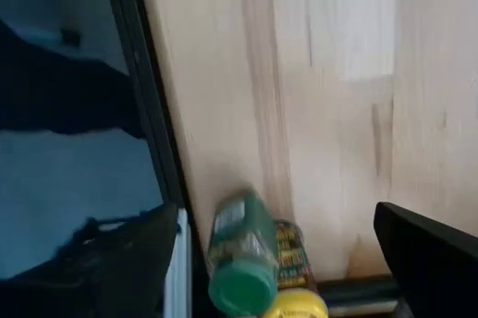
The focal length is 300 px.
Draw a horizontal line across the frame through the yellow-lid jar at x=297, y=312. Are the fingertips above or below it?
above

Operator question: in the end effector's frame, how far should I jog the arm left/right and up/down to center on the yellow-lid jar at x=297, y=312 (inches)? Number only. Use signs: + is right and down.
(0.9, 4.4)

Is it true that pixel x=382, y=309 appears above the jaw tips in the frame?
no

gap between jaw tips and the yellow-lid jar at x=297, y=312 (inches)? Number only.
5.0

